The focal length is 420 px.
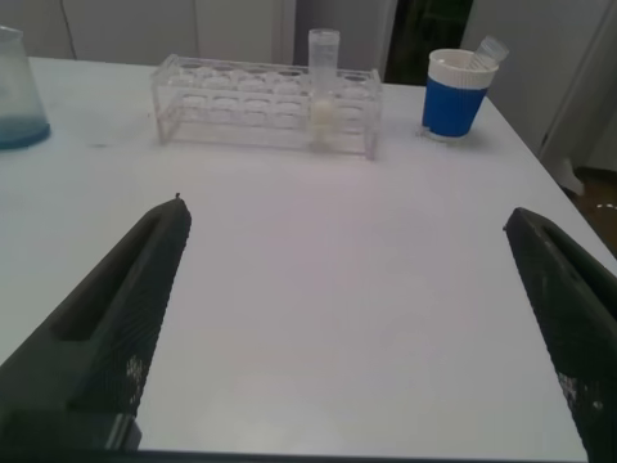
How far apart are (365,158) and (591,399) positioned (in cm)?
39.9

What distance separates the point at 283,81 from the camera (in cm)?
45.9

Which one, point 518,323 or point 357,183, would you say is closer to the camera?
point 518,323

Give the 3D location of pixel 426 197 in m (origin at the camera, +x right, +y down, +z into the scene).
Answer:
(0.115, -0.033, 0.408)

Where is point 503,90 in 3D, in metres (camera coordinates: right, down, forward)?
(0.697, -0.504, 1.482)

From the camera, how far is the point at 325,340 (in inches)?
10.66

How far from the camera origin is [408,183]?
427 mm

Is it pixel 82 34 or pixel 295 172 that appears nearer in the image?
pixel 295 172

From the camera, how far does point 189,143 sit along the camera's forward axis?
0.467m

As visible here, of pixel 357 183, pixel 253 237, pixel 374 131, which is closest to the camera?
pixel 253 237

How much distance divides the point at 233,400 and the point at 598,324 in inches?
7.90

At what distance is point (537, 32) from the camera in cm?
134.7

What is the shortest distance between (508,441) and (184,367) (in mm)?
189

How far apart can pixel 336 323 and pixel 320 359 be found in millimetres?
31

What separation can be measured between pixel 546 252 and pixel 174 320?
23.7 centimetres

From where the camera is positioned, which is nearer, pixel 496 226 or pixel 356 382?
pixel 356 382

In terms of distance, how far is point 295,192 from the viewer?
40.2 cm

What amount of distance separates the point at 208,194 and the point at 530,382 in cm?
29.6

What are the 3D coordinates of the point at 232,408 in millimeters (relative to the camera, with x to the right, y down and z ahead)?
(-43, 99, 232)

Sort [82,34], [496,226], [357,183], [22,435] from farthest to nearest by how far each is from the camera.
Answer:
[82,34] > [357,183] > [496,226] > [22,435]

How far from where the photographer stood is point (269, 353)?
0.260 m

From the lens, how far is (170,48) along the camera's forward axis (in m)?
1.326

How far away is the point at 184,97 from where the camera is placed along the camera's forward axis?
0.459 meters
